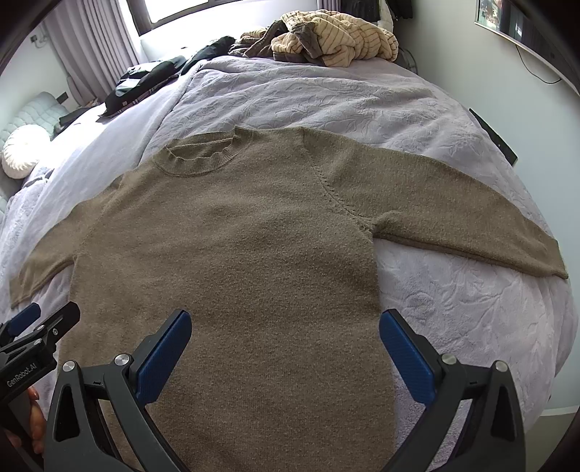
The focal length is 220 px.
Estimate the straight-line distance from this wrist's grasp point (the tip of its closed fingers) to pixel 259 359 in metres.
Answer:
0.066

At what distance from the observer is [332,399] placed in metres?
0.134

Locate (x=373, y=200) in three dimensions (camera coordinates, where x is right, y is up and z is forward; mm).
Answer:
(97, 52, 228)

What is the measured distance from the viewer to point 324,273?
0.195m

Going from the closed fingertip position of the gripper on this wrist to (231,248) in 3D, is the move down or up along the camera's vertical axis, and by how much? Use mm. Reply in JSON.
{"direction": "up", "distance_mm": 36}

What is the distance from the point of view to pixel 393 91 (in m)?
0.315

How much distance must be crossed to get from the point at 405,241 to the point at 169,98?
2.225ft

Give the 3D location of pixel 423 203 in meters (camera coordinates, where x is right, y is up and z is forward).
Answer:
(0.155, 0.050, 0.212)

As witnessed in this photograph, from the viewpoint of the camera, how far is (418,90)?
1.043 ft

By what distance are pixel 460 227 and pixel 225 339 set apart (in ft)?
0.850

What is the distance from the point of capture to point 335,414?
12.6cm

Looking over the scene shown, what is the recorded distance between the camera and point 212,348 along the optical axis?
172 millimetres

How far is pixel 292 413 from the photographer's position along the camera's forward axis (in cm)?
13.1

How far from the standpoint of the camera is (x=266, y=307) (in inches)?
7.39

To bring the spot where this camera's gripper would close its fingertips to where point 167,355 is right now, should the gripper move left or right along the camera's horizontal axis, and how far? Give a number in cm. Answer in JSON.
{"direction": "left", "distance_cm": 5.2}

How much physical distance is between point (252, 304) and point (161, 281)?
10.8 cm

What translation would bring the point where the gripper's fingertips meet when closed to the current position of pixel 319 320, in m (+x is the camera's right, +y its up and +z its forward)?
(0.027, -0.023, 0.047)

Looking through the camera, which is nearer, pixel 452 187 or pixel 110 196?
pixel 452 187

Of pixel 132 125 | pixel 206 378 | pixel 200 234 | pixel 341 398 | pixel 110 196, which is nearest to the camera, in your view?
pixel 341 398

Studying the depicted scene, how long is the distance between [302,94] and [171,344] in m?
0.427

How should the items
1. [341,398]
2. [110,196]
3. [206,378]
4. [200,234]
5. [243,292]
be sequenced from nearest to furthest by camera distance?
[341,398], [206,378], [243,292], [200,234], [110,196]

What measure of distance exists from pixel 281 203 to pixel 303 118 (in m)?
0.184

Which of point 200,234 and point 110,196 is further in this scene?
point 110,196

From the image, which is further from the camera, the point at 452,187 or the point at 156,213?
the point at 156,213

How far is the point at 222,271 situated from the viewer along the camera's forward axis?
211 millimetres

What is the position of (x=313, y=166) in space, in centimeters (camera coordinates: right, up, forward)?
(3.7, 10.5, 27.1)

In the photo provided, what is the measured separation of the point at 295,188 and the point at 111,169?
0.410m
